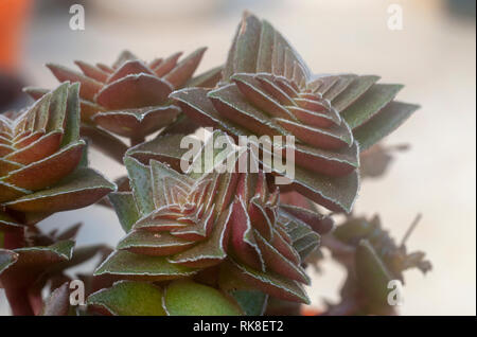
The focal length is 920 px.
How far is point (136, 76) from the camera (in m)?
0.171
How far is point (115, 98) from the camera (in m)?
0.177
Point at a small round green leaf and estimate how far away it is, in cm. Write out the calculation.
Position in the image: (128, 299)
Edges: (88, 299), (161, 299)
Apparent size = 161 - 88 = 73 px
Real size ≈ 1.3 cm
Depth = focal length · real size / apparent size = 920 · 1.3 / 73 = 16.4 cm
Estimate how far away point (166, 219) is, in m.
0.155
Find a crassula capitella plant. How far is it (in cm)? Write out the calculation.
Position in the image: (131, 96)
Edges: (34, 96), (218, 77)
Apparent size = √((218 - 34)² + (96 - 77)²) = 185 px
Real size ≈ 3.6 cm
Depth = focal length · real size / apparent size = 920 · 3.6 / 185 = 17.9 cm
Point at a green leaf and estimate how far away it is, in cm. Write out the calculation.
Position in the image: (67, 194)
Edges: (7, 207), (111, 182)
Apparent size = √((111 - 7)² + (207 - 182)²) = 107 px
Real size ≈ 1.9 cm
Depth = focal length · real size / apparent size = 920 · 1.9 / 107 = 16.3 cm
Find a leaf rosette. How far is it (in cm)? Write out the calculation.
Position in the image: (298, 111)
Edges: (224, 71), (370, 145)
Apparent size = √((370 - 224)² + (145 - 71)²) = 164 px
Real size ≈ 3.0 cm
Depth = focal length · real size / apparent size = 920 · 3.0 / 164 = 16.8 cm
